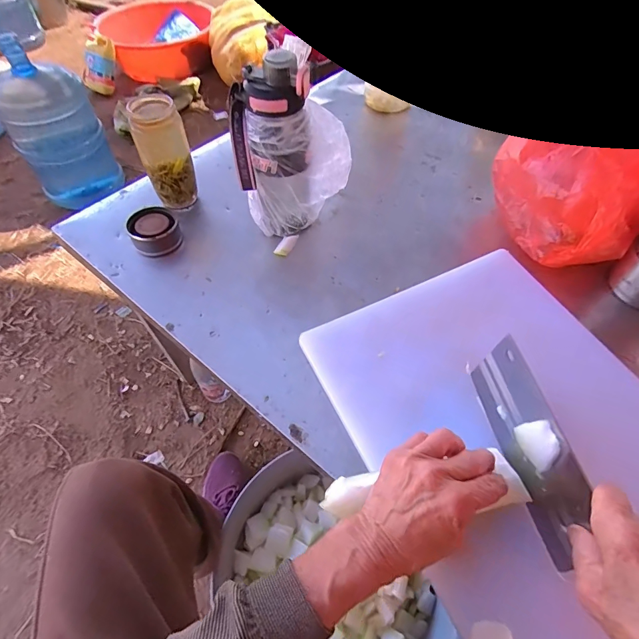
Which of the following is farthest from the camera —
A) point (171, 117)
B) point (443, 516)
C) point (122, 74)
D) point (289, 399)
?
point (122, 74)

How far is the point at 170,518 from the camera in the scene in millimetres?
461

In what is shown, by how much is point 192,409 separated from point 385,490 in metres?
0.746

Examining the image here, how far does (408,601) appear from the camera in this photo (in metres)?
0.670

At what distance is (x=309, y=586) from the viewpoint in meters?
0.288

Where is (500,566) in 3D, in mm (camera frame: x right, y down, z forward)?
(159, 217, 344)

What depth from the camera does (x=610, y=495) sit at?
0.916ft

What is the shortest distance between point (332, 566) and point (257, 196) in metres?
0.440

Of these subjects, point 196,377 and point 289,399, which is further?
point 196,377

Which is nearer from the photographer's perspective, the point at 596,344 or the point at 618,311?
the point at 596,344

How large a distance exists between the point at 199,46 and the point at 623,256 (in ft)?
7.282

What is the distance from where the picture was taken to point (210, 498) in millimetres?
795

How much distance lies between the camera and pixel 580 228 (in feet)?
1.594

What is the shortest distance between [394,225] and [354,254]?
8.5 centimetres

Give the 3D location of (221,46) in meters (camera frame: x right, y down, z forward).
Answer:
(-0.476, -1.323, 1.903)

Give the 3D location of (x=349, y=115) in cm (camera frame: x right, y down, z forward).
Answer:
(6.3, -42.7, 82.0)

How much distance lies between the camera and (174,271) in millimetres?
547

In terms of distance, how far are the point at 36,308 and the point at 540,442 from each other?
4.282 feet

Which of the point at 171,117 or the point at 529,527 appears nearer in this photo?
the point at 529,527

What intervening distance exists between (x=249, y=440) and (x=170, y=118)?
26.79 inches

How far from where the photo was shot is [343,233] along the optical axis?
0.594 meters

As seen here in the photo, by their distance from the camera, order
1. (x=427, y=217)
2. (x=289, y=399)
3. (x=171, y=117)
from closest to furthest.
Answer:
(x=289, y=399), (x=171, y=117), (x=427, y=217)

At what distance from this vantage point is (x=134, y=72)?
202.4cm
